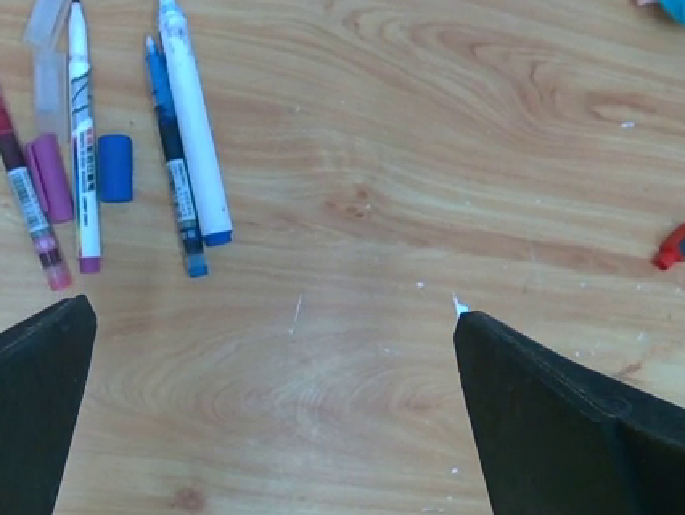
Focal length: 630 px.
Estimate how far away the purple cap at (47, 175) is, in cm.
29.0
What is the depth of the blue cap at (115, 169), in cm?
30.1
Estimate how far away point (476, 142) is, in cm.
35.4
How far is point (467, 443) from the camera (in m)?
0.342
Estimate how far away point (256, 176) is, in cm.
32.3
